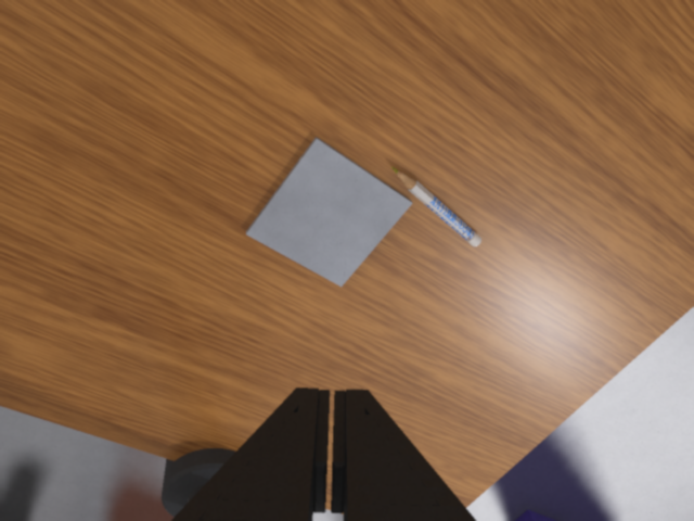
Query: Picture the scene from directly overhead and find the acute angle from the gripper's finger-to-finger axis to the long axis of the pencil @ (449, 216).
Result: 41 deg
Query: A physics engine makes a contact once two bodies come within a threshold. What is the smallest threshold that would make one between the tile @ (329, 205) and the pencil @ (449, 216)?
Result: 0.5 cm
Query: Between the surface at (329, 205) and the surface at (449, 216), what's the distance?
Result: 9.0 cm
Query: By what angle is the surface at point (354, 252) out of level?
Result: 0 deg
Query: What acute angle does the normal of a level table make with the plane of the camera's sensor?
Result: 57 deg
